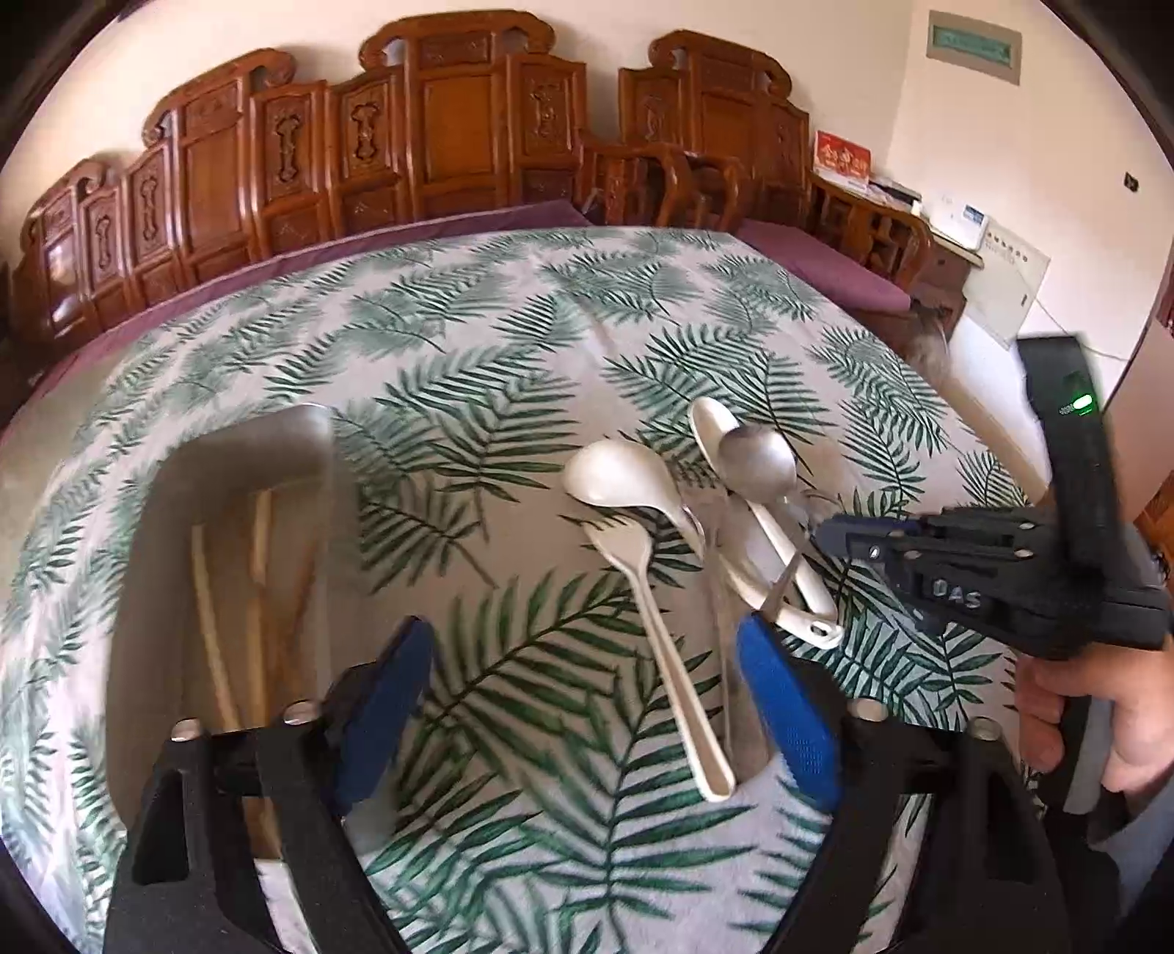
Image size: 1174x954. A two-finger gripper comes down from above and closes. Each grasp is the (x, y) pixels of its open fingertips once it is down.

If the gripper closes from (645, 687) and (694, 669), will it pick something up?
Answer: Yes

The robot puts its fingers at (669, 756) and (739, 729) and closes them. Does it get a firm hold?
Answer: No

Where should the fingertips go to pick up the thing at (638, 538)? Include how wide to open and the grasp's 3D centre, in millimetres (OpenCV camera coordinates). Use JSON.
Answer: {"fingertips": [[624, 660], [690, 634]], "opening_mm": 32, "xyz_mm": [31, 63, 185]}

